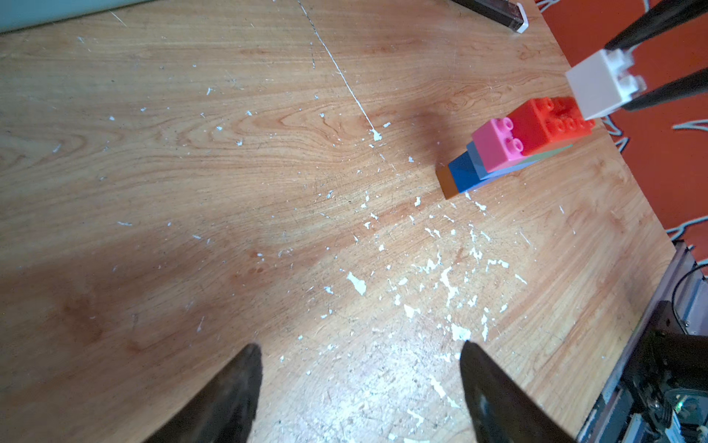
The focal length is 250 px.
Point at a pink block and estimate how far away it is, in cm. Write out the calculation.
Pixel: (500, 150)
Edges: (488, 121), (508, 167)
Apparent size = √((508 − 488)² + (167 − 121)²) = 50 px
Physical size ≈ 3.5 cm
Depth = focal length × physical size ÷ apparent size = 250 × 3.5 ÷ 50 = 17.5 cm
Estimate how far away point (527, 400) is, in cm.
6.6
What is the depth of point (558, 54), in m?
0.521
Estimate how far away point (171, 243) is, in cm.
16.3
